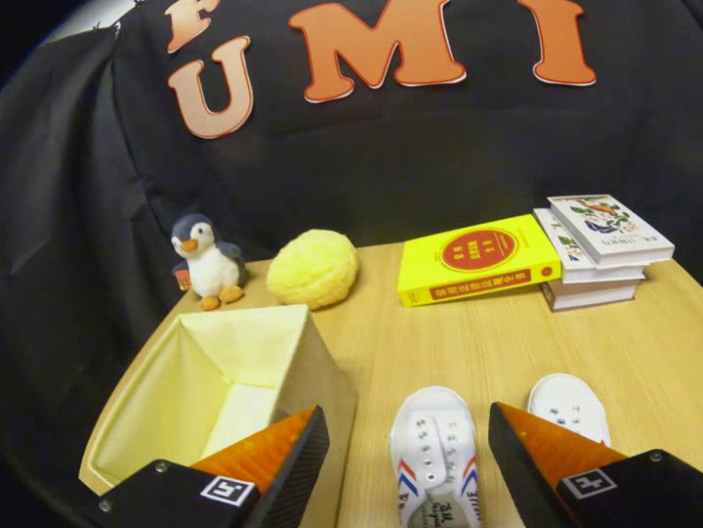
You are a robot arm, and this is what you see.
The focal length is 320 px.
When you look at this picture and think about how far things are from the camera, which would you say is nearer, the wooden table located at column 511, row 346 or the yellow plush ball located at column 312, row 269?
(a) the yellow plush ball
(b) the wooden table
b
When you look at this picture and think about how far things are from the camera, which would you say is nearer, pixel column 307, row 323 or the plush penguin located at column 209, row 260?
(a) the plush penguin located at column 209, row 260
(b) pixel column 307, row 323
b
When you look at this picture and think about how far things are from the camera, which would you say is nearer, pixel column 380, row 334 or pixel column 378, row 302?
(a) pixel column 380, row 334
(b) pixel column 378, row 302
a
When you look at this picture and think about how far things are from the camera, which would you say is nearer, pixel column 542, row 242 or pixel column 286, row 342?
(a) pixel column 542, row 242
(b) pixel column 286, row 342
b
